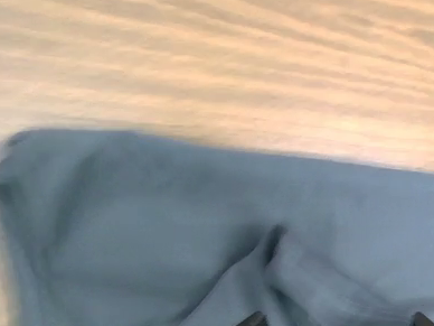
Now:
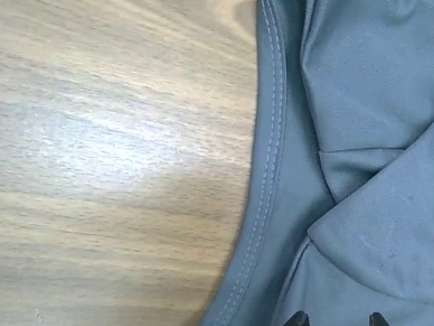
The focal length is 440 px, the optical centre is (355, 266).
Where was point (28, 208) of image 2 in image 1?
out of view
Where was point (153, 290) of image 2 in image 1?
out of view
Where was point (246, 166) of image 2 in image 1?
out of view
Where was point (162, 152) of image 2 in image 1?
out of view
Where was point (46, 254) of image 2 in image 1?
out of view
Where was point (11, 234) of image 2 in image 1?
out of view
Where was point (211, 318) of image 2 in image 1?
out of view
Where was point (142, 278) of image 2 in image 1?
out of view
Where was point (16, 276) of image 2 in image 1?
out of view
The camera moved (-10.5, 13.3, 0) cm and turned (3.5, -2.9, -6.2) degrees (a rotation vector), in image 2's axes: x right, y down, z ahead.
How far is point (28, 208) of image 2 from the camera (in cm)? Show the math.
Match in image 1: out of view, so can't triangulate
Depth by eye ~ 16.9 cm
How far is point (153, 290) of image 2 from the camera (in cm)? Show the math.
Match in image 1: out of view, so can't triangulate
Depth by eye ~ 19.1 cm
